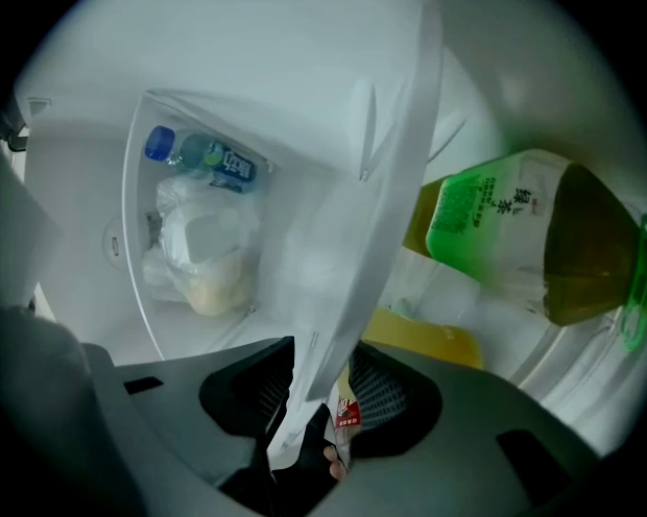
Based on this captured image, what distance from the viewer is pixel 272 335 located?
0.371 m

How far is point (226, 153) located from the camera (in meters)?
0.186

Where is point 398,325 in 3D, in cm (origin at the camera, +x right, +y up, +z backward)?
(7.3, -6.6, -14.1)

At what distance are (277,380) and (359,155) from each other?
0.803ft

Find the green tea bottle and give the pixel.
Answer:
(520,239)

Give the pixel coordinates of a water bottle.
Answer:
[201, 155]

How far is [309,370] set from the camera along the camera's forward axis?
0.301 meters

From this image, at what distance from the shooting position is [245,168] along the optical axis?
0.239 metres

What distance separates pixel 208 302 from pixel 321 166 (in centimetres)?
33.9

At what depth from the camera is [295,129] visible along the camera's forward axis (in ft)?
0.497

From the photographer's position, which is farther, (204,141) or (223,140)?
(223,140)

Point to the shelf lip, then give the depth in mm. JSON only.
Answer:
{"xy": [363, 228], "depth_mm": 318}

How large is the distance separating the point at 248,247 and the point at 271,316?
216mm

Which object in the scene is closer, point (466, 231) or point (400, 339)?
point (466, 231)

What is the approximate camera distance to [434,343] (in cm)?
12.7

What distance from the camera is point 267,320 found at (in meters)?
0.412

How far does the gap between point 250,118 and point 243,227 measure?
0.205m

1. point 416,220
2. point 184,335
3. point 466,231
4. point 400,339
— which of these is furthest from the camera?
point 184,335

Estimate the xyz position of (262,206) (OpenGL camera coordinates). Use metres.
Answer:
(-0.140, 0.119, -0.340)

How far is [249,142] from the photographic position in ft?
0.642
